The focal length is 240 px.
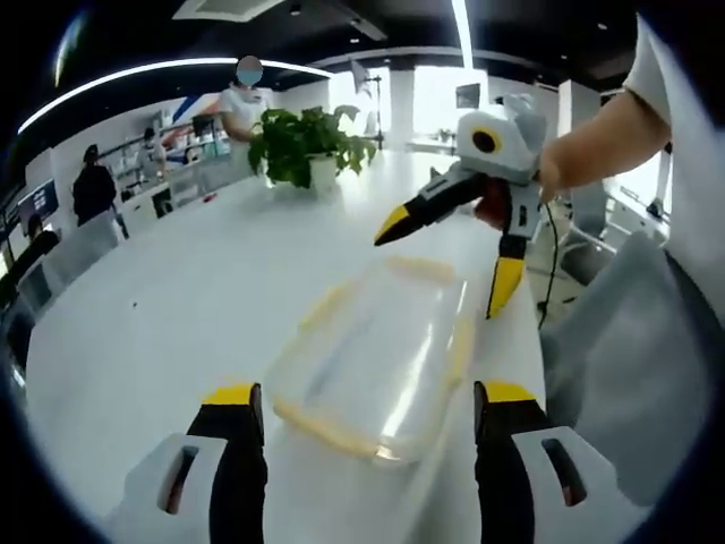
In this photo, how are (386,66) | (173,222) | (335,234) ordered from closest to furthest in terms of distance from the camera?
(335,234) < (173,222) < (386,66)

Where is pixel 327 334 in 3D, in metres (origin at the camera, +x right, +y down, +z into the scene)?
(-0.043, 0.066, 0.247)

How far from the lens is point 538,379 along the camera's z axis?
0.595 feet

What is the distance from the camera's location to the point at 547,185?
0.194 meters

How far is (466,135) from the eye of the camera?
18.0 cm

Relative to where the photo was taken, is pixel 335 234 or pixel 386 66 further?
pixel 386 66

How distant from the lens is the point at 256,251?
40.4 cm

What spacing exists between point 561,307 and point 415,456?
1.711 metres

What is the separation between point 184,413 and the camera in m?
0.150

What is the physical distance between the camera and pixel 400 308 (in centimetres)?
27.9

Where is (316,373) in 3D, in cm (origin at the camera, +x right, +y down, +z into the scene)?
(-4.9, 9.4, 20.8)

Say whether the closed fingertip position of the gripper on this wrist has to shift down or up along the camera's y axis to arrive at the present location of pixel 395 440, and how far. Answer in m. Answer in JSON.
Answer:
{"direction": "down", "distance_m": 0.080}

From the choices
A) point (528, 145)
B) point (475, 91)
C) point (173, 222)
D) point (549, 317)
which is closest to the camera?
point (528, 145)

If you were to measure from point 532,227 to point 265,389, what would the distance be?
0.276 metres

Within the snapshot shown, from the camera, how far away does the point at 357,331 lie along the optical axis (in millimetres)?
252

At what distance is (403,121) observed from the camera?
15.188 feet

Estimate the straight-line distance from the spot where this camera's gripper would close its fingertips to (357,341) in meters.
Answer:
0.118

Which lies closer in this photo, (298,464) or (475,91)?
(298,464)

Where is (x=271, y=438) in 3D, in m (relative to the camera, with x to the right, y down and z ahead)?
(-0.079, 0.134, 0.150)

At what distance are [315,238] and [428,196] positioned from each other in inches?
10.19

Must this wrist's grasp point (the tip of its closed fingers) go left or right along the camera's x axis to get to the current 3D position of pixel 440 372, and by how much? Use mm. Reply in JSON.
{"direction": "right", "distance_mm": 69}

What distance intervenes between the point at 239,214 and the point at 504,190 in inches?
24.59

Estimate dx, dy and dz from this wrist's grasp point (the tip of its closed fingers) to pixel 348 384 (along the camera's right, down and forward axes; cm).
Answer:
(-1.6, 5.0, 7.4)

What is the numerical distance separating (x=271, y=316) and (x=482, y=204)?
10.68 inches

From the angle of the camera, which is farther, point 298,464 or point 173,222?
point 173,222

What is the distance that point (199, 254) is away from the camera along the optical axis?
0.406 meters

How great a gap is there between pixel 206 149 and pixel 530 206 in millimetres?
4426
